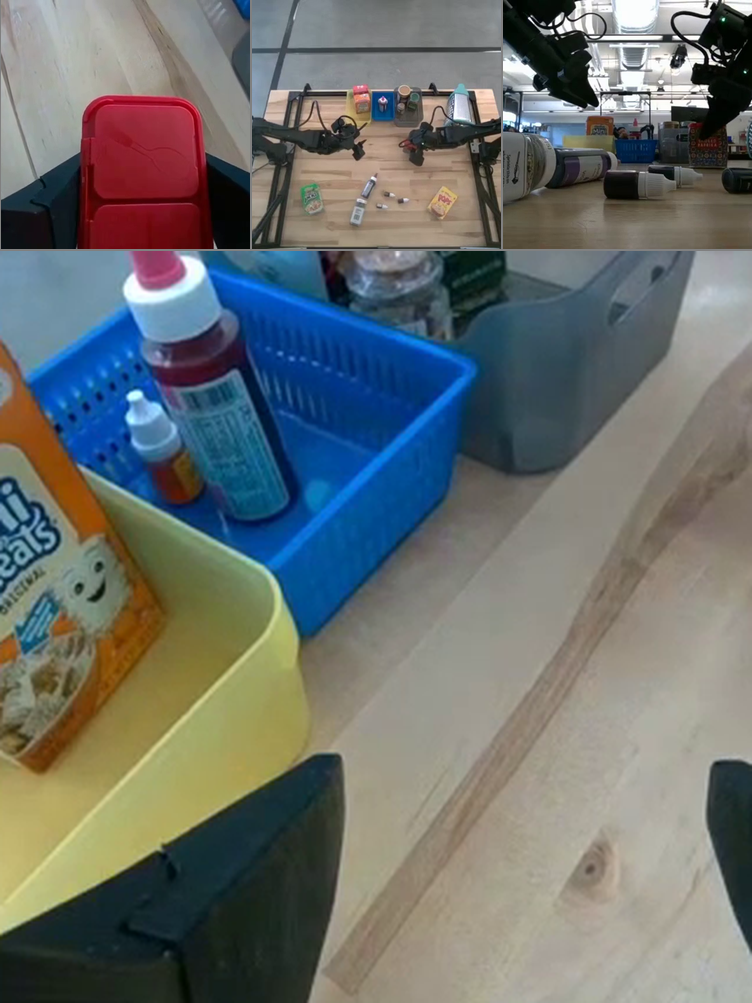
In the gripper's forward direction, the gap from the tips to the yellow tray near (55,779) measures 0.127m.
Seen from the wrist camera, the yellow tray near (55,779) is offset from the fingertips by 0.146m to the left.
